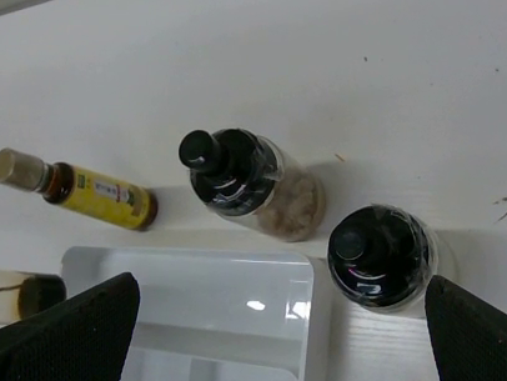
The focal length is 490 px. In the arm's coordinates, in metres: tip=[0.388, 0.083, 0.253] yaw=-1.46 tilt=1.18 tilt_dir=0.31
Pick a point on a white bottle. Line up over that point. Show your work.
White bottle: pixel (379, 255)
Where the gripper would land: (403, 315)
Offset right in the image ≈ -0.001 m
Offset up in the image ≈ 0.027 m
Image right, in the arm's axes = (cos(yaw), sin(yaw)) = (cos(-1.46), sin(-1.46)) = (0.111, -0.994)
Image up, in the arm's axes = (-sin(yaw), cos(yaw)) = (0.994, 0.111)
Move = offset right · image right + offset up · image up = -0.001 · (0.111, -0.994) + 0.027 · (0.994, 0.111) = (0.027, 0.004) m
Goal = tip + move = (0.388, 0.083) + (0.027, 0.004) = (0.415, 0.087) m
Length of the move = √(0.027² + 0.004²) = 0.027 m
Lined up to begin with (within 0.02 m)? 0.027 ≥ 0.02, so no
